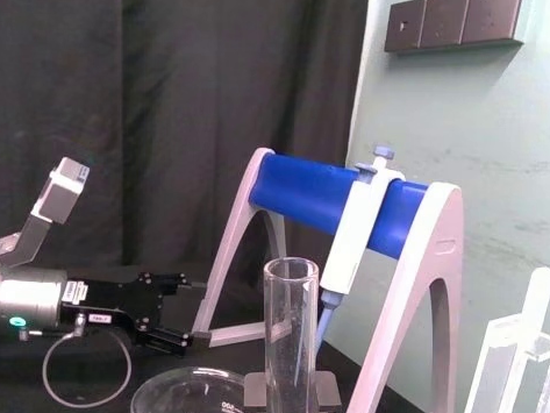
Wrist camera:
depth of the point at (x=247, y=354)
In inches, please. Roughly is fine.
24
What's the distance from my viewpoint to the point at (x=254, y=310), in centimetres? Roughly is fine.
76
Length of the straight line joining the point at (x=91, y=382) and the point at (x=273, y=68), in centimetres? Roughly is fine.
68
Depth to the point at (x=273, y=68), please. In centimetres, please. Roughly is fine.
93
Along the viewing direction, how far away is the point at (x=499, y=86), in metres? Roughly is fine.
0.76
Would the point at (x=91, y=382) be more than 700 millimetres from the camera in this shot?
no
